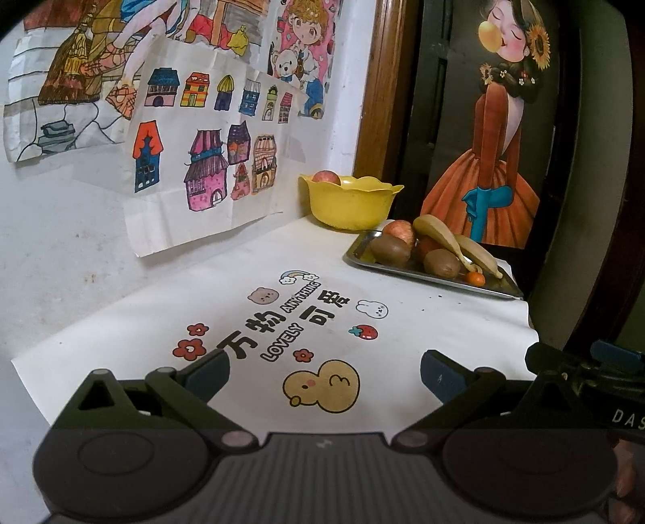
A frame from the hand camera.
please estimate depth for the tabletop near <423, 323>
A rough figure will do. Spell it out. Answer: thirty-five centimetres
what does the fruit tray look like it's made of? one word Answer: Metal
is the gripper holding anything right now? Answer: No, the jaws are open with nothing between them.
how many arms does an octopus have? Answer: Eight arms
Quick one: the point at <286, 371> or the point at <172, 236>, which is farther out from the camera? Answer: the point at <172, 236>
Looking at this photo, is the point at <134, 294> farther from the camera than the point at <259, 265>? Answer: no
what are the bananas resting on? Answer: They're on the tray, along with other fruit.
